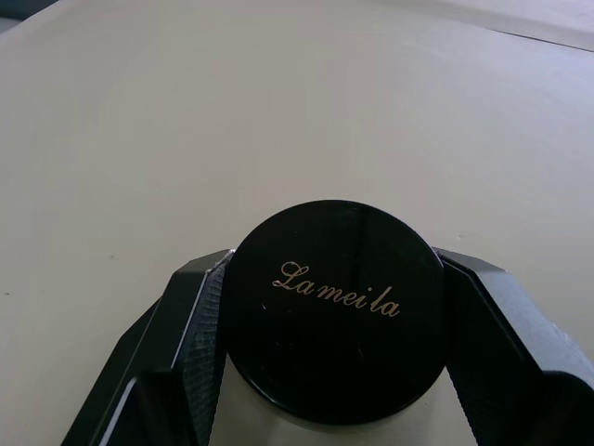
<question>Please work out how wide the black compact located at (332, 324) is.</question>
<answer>47 millimetres</answer>
